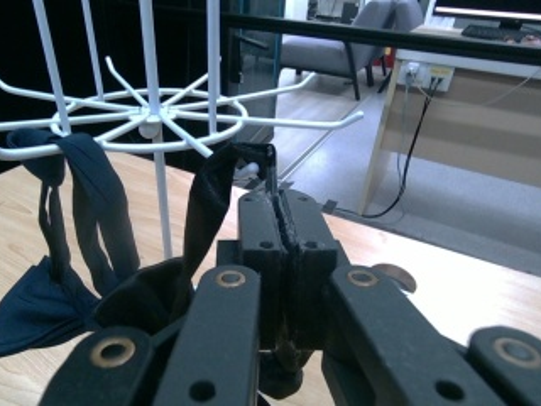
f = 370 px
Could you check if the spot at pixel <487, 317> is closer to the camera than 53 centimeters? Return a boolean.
true
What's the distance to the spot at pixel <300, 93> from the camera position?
Approximately 322.5 centimeters.
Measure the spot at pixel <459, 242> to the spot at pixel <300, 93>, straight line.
Looks like 206.2 centimeters.
